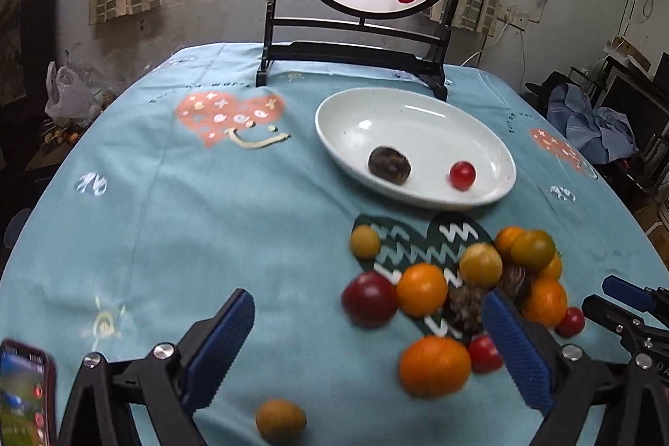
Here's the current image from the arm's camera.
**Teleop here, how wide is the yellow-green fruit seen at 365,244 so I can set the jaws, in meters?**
0.026

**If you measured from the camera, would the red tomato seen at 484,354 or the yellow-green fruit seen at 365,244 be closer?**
red tomato

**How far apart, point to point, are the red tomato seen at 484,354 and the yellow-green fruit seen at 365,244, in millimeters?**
124

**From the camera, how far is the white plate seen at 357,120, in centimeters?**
38.7

